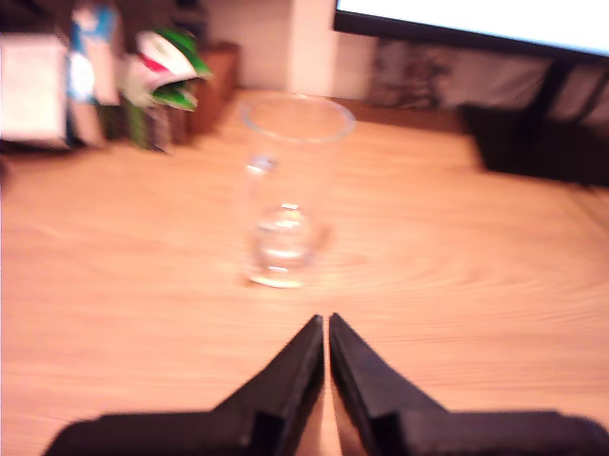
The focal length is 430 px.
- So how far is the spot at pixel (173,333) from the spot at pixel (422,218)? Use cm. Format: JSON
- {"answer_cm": 22.8}
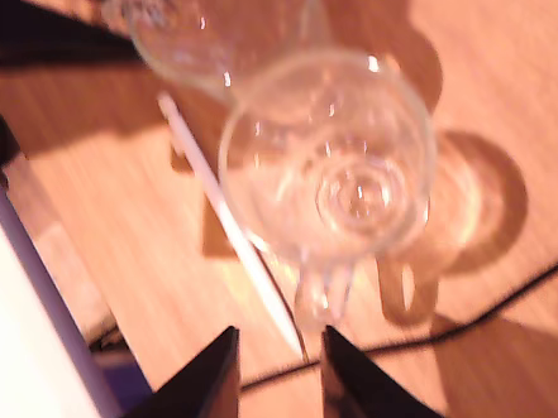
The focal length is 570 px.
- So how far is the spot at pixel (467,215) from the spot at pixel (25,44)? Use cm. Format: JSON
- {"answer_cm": 18.9}
